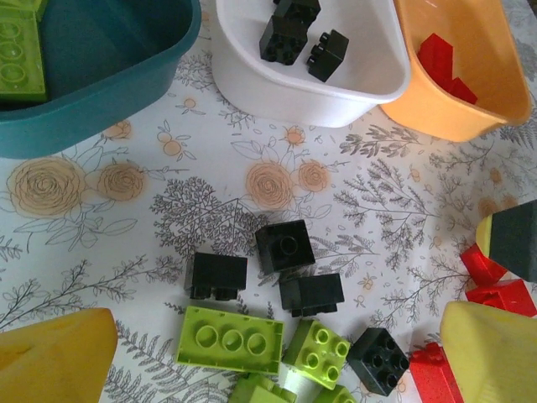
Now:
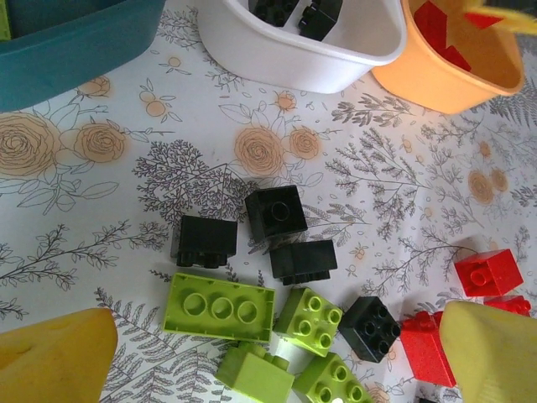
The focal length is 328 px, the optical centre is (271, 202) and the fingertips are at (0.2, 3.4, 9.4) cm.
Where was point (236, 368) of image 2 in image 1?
[245, 400]
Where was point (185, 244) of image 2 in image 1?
[198, 280]
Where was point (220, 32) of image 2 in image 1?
[231, 75]
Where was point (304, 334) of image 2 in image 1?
[312, 367]
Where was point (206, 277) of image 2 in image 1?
[218, 310]
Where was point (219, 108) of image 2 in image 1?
[231, 145]
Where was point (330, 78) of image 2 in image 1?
[336, 114]
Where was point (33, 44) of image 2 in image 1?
[67, 104]
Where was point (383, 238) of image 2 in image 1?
[391, 268]
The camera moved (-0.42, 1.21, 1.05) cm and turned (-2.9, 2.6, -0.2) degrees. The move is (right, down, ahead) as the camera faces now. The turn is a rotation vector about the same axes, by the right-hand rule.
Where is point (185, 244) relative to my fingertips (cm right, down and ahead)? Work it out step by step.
Same point in image 1: (198, 280)
Lens distortion: small
With the camera's turn undone = (198, 280) rotated by (2.9, -2.6, 0.2) degrees = (183, 263)
Parallax in y = 263 - 244 = 19 px
Pixels from centre = 263 - 202 = 61 px
Depth = (focal length * move down - pixels from centre * move ahead) / parallax = (328 * 1.21 - 61 * 1.05) / 19 = (396.88 - 64.05) / 19 = 332.83 / 19 = 17.5 cm
Right of the camera = (x - centre x) * depth / focal length = (185 - 271) * 17.5 / 328 = -4.6 cm
Down from the camera = (y - centre y) * depth / focal length = (244 - 202) * 17.5 / 328 = 2.2 cm
From the fingertips = (right, down, depth) - fingertips = (-4.6, 2.2, 17.5) - (0.2, 3.4, 9.4) = (-4.8, -1.2, 8.1) cm
Is that point where the fingertips would close? no
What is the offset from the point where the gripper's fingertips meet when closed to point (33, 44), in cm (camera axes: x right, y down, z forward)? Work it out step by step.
Same point in image 1: (67, 104)
Lens distortion: small
With the camera's turn undone = (67, 104) rotated by (2.9, -2.6, 0.2) degrees = (42, 82)
Parallax in y = 82 - 44 = 38 px
Pixels from centre = 82 - 202 = -120 px
Depth = (focal length * move down - pixels from centre * move ahead) / parallax = (328 * 1.21 - (-120) * 1.05) / 38 = (396.88 - (-126)) / 38 = 522.88 / 38 = 13.8 cm
Right of the camera = (x - centre x) * depth / focal length = (33 - 271) * 13.8 / 328 = -10.0 cm
Down from the camera = (y - centre y) * depth / focal length = (44 - 202) * 13.8 / 328 = -6.6 cm
From the fingertips = (right, down, depth) - fingertips = (-10.0, -6.6, 13.8) - (0.2, 3.4, 9.4) = (-10.2, -10.0, 4.4) cm
Is that point where the fingertips would close? no
